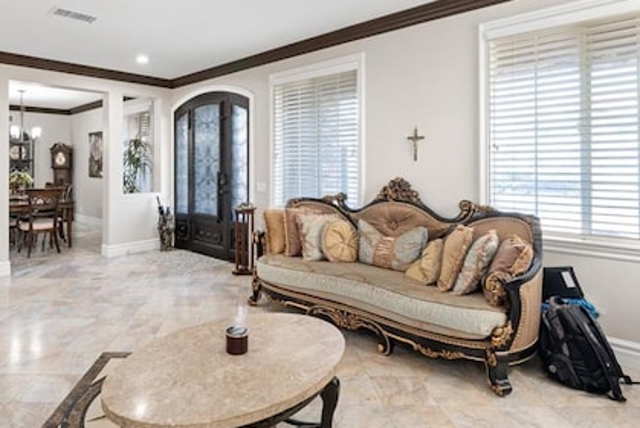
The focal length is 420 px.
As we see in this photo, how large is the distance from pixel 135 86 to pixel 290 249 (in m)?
4.02

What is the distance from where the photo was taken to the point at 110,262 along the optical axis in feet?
18.4

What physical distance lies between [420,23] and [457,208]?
171 cm

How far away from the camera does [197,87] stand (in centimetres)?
604

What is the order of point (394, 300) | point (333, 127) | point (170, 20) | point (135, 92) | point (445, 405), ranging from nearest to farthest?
point (445, 405)
point (394, 300)
point (170, 20)
point (333, 127)
point (135, 92)

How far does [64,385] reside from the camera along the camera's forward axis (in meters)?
2.44

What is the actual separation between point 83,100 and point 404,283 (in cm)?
766

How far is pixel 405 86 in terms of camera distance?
403 cm

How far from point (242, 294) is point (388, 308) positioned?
1.88 m

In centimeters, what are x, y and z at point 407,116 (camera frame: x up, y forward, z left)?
(93, 404, -79)

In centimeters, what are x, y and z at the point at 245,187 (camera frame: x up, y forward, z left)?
(38, 569, 107)

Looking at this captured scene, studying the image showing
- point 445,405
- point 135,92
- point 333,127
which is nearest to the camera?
point 445,405

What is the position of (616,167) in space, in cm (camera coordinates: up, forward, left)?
(34, 323, -200)

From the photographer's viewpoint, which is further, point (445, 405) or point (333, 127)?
point (333, 127)

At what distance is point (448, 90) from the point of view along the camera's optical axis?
3.80 metres

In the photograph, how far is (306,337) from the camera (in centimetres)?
222

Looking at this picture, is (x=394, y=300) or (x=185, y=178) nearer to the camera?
(x=394, y=300)

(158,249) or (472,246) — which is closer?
(472,246)

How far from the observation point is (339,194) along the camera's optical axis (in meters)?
4.39

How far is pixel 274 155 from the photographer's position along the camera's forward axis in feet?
17.1

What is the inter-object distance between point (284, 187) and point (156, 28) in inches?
93.0

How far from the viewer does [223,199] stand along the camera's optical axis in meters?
5.96

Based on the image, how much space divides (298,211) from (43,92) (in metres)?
6.05
